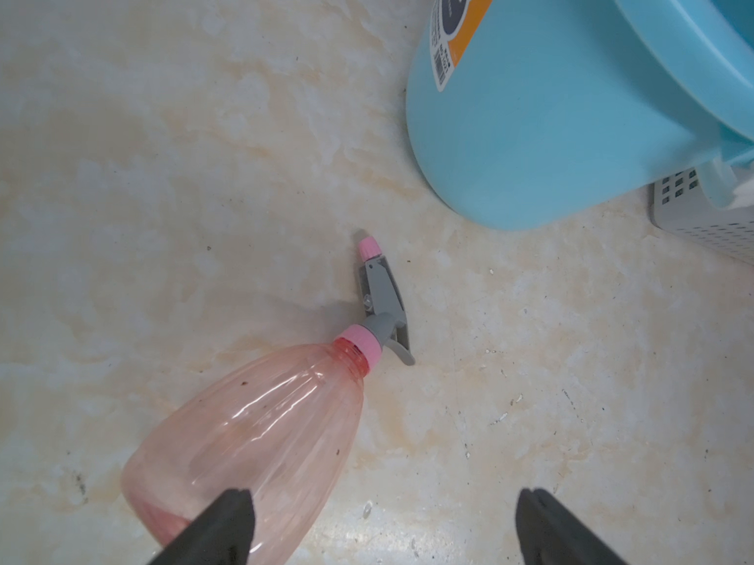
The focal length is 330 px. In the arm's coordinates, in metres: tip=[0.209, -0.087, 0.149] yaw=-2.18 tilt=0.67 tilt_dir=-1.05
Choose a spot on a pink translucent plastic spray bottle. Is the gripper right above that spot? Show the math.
Pink translucent plastic spray bottle: at (300, 422)
Where the gripper would land: (308, 412)
Gap right in the picture ≈ -0.011 m
Gap up in the picture ≈ 0.005 m (measured in the arm's xy plane; from this camera angle, the point appears below the landing spot)
Picture right, in the arm's axes = (cos(yaw), sin(yaw)) = (cos(-2.18), sin(-2.18)) = (-0.572, -0.820)
Picture up, in the arm's axes = (-sin(yaw), cos(yaw)) = (0.820, -0.572)
Move = gap right · picture right + gap up · picture up = -0.011 · (-0.572, -0.820) + 0.005 · (0.820, -0.572) = (0.010, 0.006) m
Target = tip + move = (0.209, -0.087) + (0.010, 0.006) = (0.219, -0.081) m
Distance to move = √(0.010² + 0.006²) = 0.012 m
Lined up (within 0.02 m)? 0.012 < 0.02, so yes
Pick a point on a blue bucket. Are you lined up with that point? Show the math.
Blue bucket: at (568, 99)
Where the gripper would land: (308, 412)
Gap right in the picture ≈ 0.088 m
Gap up in the picture ≈ 0.138 m
Picture right, in the arm's axes = (cos(yaw), sin(yaw)) = (cos(-2.18), sin(-2.18)) = (-0.572, -0.820)
Picture up, in the arm's axes = (-sin(yaw), cos(yaw)) = (0.820, -0.572)
Move = gap right · picture right + gap up · picture up = 0.088 · (-0.572, -0.820) + 0.138 · (0.820, -0.572) = (0.063, -0.151) m
Target = tip + move = (0.209, -0.087) + (0.063, -0.151) = (0.272, -0.238) m
Distance to move = √(0.063² + (-0.151)²) = 0.164 m
Lined up (within 0.02 m)? 0.164 ≥ 0.02, so no
